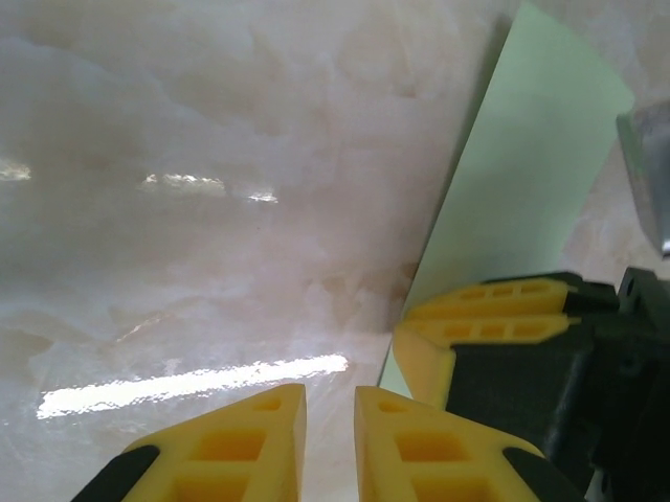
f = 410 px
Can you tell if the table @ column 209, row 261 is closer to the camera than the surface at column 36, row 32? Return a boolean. False
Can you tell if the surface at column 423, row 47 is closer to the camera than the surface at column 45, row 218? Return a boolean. False
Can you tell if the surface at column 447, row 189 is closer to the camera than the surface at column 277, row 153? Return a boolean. False
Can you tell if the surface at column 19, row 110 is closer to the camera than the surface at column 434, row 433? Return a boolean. False
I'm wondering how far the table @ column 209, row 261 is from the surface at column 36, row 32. The table @ column 209, row 261 lies at a distance from the surface at column 36, row 32 of about 7.3 centimeters.
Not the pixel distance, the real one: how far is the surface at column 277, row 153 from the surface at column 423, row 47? The actual distance between the surface at column 277, row 153 and the surface at column 423, row 47 is close to 7.0 centimeters.
